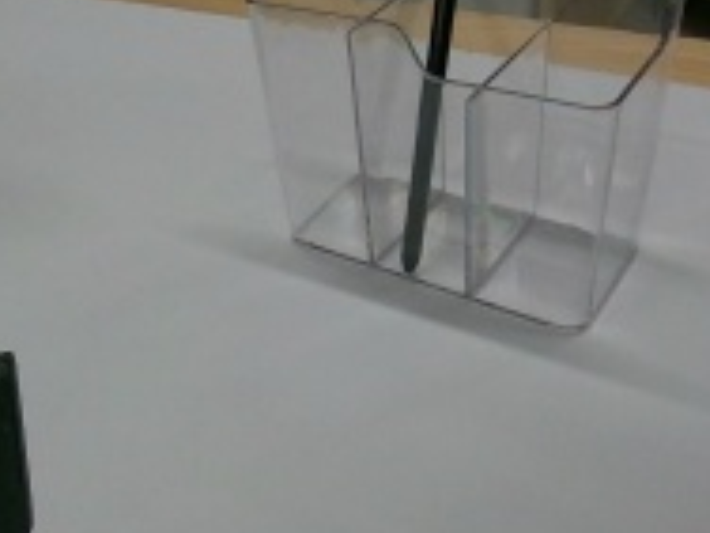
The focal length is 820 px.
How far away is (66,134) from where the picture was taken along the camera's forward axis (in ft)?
1.451

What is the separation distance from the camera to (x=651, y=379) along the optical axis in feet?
0.873

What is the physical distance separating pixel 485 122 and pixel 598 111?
0.036 metres

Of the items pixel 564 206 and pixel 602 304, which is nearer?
pixel 564 206

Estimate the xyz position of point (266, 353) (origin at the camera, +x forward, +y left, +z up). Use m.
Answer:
(0.292, 0.032, -0.031)

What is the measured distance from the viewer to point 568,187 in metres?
0.253

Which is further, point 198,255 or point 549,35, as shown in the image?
point 198,255

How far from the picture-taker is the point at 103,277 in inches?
13.24

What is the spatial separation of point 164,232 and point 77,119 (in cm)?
13.6

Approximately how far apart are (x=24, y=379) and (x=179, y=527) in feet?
0.317

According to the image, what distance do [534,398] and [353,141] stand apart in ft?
0.350

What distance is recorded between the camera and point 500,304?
11.69 inches

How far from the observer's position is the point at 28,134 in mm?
447

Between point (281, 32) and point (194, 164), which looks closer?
point (281, 32)

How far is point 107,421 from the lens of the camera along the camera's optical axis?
273 millimetres

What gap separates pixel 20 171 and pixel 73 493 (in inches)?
8.61

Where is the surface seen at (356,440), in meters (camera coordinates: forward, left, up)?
(0.257, 0.000, -0.055)

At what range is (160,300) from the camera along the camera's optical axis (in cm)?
32.2

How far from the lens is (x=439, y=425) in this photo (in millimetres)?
259

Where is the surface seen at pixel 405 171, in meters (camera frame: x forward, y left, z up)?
(0.284, -0.017, 0.031)

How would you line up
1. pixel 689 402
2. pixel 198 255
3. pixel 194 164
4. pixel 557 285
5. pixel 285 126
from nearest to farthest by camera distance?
pixel 689 402 < pixel 557 285 < pixel 285 126 < pixel 198 255 < pixel 194 164

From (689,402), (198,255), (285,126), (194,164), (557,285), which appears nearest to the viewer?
(689,402)

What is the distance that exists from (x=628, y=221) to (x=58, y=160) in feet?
0.922
